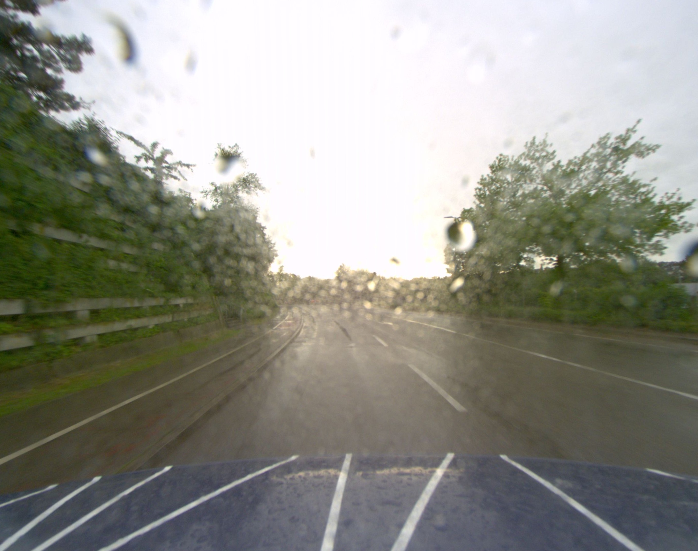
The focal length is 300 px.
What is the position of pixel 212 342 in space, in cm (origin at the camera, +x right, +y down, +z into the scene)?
(-527, 262, 1144)

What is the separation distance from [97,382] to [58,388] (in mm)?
585

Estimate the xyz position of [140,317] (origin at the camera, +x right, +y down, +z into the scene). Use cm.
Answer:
(-606, 126, 869)

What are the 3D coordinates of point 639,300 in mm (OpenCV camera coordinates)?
(9850, 891, 10155)

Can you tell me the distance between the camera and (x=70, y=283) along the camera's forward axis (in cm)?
685

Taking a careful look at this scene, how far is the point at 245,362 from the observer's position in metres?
7.92

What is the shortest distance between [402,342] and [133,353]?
7.95m

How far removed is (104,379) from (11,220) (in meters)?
3.53

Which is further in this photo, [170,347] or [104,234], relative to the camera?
[170,347]

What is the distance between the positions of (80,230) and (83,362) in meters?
3.53

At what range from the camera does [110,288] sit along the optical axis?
7.90 metres

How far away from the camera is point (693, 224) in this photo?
45.4 ft

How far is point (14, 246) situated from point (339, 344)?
8.52m

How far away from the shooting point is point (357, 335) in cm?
1290

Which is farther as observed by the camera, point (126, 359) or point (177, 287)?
point (177, 287)

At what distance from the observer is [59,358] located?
5.73 metres

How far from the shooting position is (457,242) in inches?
946

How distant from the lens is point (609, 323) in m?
10.8

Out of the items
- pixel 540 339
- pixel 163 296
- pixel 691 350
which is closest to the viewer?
pixel 691 350

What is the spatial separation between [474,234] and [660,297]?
12952 mm

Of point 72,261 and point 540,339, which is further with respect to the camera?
point 540,339

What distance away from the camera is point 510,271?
827 inches

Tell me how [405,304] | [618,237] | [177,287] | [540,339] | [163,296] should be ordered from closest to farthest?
[540,339] → [163,296] → [177,287] → [618,237] → [405,304]
